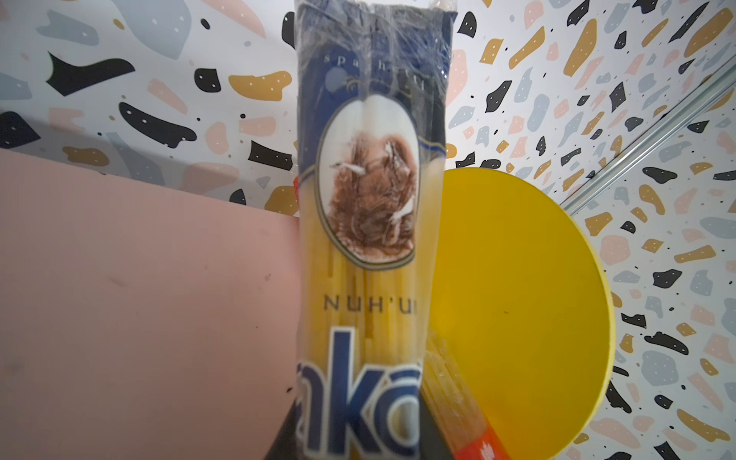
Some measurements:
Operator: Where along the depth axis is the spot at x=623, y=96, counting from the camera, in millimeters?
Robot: about 434mm
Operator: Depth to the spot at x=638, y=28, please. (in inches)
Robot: about 14.0in
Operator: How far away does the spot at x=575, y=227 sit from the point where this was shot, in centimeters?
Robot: about 13.6cm
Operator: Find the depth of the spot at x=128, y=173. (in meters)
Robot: about 0.277m
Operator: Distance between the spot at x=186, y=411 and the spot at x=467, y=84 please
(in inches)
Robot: about 15.8in
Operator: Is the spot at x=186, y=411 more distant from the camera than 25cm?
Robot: no
